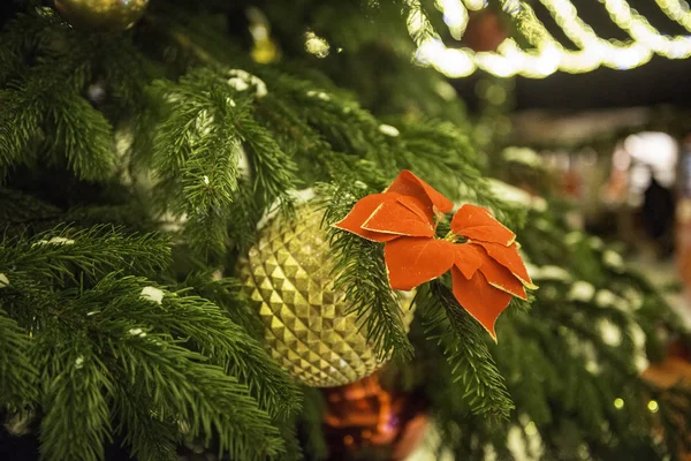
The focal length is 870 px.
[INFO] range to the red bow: 45 centimeters
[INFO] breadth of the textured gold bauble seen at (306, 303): 10 centimeters
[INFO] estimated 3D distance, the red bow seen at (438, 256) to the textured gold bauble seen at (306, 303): 9 centimeters
